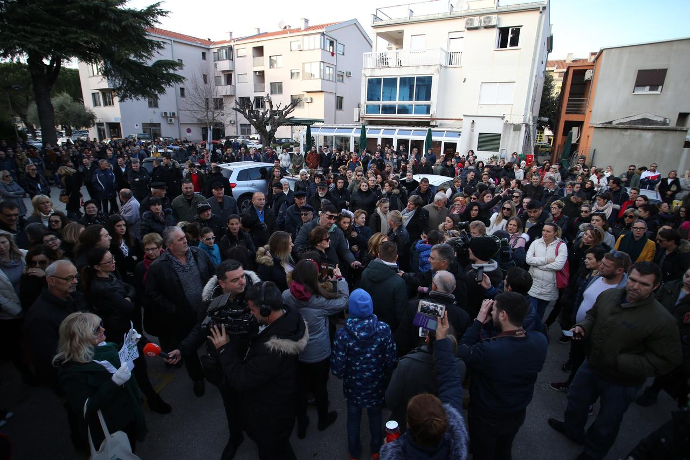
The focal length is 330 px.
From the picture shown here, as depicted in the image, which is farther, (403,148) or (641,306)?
(403,148)

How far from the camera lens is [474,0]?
2288 centimetres

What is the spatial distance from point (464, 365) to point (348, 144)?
2545 centimetres

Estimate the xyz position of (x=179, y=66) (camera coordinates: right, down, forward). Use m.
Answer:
(-11.15, -11.06, 22.50)

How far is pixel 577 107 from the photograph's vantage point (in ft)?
93.3

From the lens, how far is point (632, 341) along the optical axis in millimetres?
2588

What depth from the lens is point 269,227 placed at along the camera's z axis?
668 centimetres

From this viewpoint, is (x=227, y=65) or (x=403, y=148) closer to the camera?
(x=403, y=148)

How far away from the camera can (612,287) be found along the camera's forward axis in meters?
3.47

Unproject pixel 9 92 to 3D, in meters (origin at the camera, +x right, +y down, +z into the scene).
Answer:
(-34.23, -14.02, 34.00)

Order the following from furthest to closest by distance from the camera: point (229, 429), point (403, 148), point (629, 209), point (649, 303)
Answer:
point (403, 148) > point (629, 209) > point (229, 429) > point (649, 303)

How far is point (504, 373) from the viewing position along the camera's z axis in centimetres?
229

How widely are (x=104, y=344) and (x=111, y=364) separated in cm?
15

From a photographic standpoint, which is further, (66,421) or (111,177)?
(111,177)

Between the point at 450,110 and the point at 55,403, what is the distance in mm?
25269

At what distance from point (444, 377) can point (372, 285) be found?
4.32 ft

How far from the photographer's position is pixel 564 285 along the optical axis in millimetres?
4570

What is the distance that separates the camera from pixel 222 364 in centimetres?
223

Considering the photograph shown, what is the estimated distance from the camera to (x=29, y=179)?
10.7 meters

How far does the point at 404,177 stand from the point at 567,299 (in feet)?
23.3

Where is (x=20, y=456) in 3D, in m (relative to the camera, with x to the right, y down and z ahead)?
(-2.96, 2.06, 3.03)

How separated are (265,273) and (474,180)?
345 inches

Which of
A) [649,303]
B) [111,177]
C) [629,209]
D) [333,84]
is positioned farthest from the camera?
[333,84]
